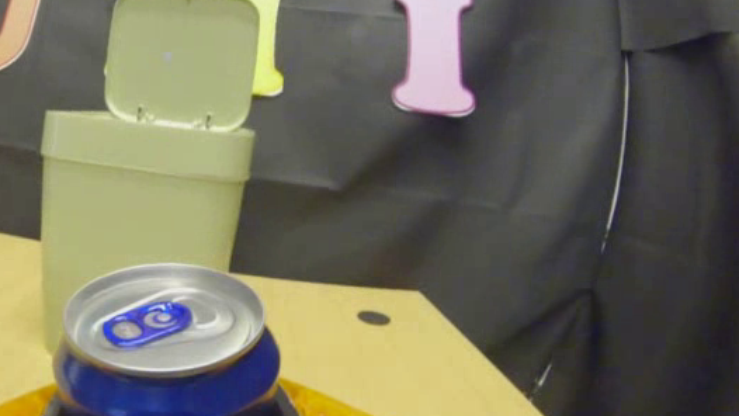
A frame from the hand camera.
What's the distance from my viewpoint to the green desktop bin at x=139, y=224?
The depth is 14 in.
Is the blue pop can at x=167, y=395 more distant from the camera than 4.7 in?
No.
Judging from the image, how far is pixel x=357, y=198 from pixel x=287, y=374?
Looks like 17 in.
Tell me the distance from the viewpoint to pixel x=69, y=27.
Somewhere near 27 in.
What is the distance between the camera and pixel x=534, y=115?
35 in, roughly.
